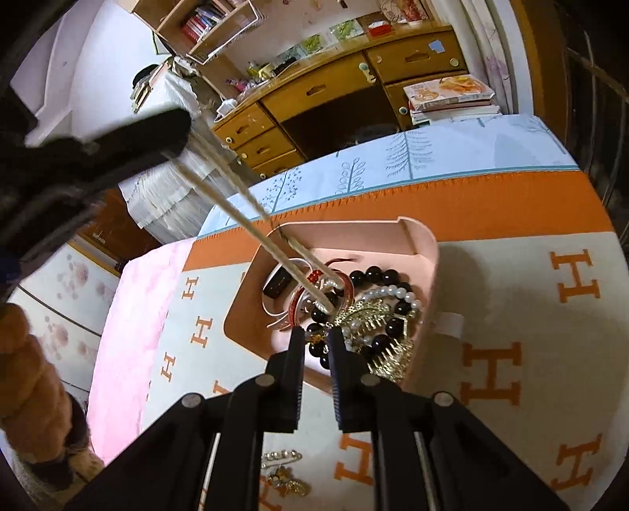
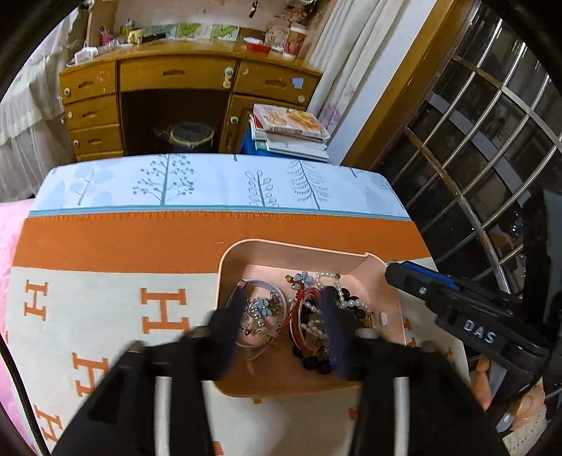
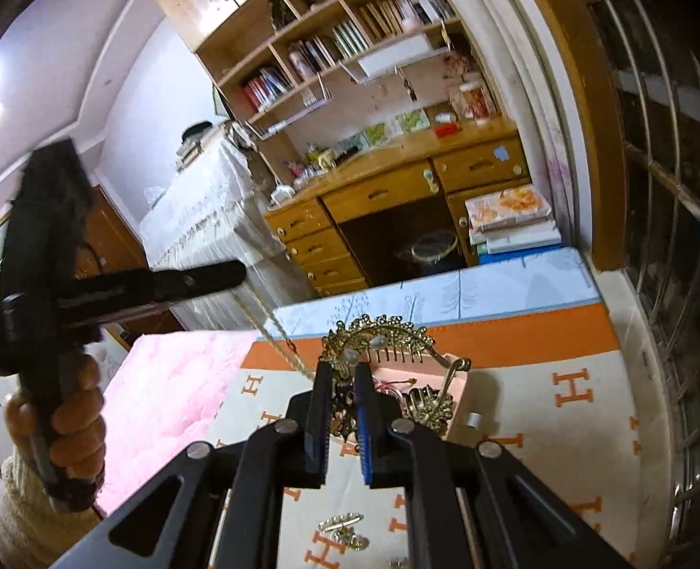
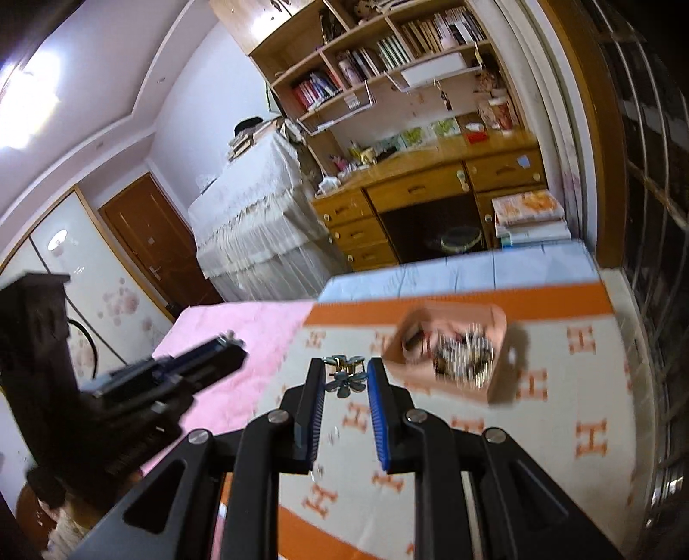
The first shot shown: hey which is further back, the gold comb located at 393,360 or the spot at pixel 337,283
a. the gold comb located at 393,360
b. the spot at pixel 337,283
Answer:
b
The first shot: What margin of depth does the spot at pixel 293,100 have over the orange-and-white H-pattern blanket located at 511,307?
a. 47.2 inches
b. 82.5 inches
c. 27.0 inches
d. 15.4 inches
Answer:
c
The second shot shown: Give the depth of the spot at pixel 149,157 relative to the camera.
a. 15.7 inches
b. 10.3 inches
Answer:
b
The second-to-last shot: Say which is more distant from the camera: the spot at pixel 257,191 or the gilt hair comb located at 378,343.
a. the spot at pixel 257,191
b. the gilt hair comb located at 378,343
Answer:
a
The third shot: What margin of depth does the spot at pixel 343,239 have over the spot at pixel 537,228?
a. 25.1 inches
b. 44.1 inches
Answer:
a
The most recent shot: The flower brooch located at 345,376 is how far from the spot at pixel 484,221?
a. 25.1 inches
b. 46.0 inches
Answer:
b
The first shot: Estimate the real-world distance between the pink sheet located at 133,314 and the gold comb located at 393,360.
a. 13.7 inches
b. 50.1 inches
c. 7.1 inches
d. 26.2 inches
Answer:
b
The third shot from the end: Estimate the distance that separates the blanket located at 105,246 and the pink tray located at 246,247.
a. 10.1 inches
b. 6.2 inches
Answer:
b
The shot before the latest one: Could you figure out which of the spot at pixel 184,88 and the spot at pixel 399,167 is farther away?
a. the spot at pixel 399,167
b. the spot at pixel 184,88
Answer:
b
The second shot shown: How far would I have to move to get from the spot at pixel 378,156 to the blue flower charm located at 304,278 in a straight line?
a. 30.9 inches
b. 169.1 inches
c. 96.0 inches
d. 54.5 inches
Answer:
a
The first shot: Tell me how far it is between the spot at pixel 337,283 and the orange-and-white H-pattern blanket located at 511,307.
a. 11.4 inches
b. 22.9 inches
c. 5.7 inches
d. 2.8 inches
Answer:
c
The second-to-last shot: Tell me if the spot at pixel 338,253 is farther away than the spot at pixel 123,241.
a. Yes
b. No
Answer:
b
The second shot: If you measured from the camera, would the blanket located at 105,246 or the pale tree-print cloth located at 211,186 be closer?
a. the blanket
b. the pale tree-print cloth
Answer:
a
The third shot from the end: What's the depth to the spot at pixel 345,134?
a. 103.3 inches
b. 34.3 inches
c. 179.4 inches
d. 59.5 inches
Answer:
b
